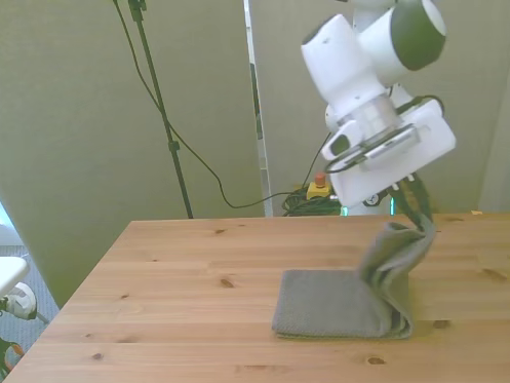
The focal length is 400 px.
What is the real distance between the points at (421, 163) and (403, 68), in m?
0.144
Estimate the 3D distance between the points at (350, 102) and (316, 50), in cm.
8.4
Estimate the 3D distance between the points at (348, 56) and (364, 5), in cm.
28.0
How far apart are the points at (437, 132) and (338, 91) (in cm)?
16.3
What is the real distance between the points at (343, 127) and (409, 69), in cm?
13.4
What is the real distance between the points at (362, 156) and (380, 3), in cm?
34.2
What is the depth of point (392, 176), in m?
0.625
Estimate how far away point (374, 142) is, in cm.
60.2
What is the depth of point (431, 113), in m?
0.602
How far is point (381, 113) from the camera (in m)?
0.578
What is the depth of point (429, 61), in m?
0.593
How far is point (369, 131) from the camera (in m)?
0.586
